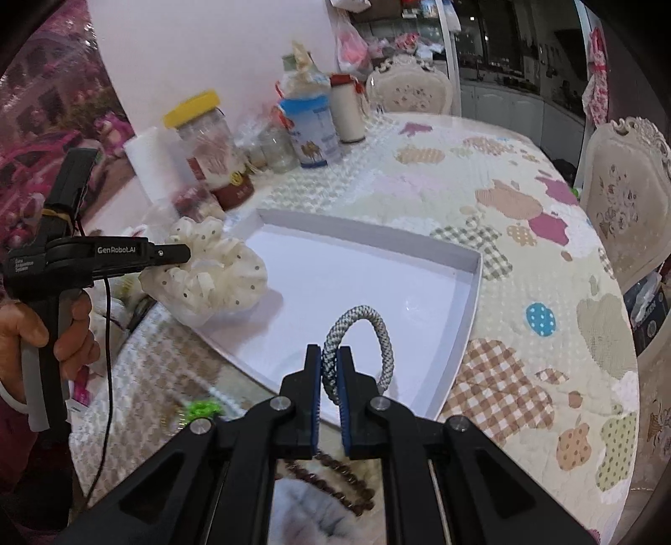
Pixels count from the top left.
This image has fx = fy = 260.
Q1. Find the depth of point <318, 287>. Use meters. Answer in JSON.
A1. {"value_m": 0.292}

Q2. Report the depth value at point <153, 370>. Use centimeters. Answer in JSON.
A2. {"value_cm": 26.8}

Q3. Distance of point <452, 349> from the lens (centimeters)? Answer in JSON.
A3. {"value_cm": 20.5}

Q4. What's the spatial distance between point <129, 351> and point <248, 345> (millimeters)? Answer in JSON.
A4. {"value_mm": 214}

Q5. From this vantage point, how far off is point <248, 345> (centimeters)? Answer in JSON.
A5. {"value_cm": 26.2}

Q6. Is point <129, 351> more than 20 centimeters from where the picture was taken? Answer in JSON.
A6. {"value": true}

